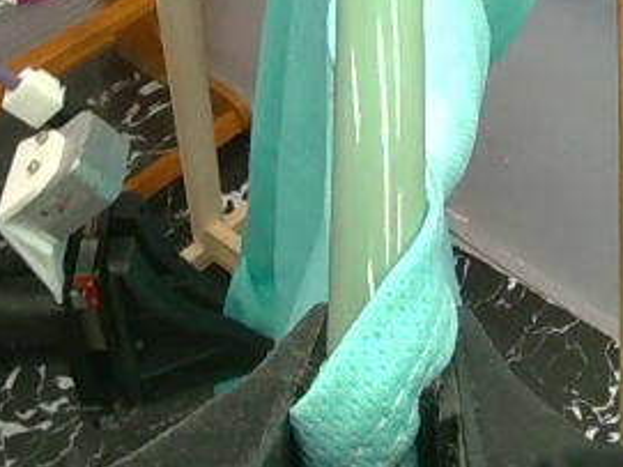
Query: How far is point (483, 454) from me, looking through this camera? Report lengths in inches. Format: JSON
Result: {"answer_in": 3.2}
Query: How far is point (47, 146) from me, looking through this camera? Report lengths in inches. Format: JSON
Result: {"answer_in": 15.2}
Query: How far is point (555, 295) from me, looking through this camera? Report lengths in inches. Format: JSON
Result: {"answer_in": 28.7}
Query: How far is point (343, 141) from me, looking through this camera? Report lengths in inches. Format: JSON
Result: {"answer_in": 4.5}
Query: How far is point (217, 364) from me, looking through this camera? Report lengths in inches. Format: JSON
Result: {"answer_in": 18.6}
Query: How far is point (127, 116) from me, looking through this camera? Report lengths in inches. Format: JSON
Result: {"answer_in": 33.5}
